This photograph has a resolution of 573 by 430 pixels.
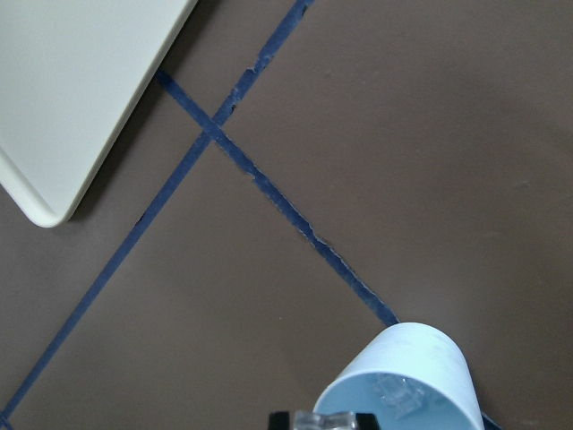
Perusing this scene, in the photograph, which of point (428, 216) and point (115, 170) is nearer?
point (428, 216)

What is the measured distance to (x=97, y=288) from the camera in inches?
13.88

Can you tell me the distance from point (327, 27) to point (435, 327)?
19.0 cm

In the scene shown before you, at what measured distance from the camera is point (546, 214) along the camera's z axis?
0.705 ft

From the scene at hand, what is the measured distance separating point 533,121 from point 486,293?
0.10 metres

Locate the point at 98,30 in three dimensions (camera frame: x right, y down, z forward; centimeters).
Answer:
(-14.4, -13.9, 31.5)

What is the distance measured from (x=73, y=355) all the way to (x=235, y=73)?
0.954 ft

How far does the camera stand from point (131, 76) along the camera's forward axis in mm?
307

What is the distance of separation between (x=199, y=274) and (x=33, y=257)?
183 mm

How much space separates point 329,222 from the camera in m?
0.26

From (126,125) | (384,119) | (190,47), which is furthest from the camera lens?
(126,125)

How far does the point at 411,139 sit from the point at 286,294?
128 millimetres

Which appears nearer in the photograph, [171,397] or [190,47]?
[190,47]

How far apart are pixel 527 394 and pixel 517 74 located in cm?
17.3

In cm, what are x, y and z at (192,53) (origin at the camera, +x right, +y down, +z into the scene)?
(-6.6, -11.1, 28.7)

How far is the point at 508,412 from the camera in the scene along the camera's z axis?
234mm

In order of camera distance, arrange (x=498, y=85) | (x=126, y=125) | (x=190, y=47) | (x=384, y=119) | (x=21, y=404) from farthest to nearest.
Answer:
(x=21, y=404)
(x=126, y=125)
(x=190, y=47)
(x=384, y=119)
(x=498, y=85)

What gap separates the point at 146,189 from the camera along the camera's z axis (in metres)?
0.32

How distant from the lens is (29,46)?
1.139 ft

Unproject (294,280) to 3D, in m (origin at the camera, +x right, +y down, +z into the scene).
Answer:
(0.004, 0.045, 0.278)

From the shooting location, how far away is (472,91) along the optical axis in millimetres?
222

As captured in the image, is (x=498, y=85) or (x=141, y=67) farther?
(x=141, y=67)

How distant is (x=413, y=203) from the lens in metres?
0.24
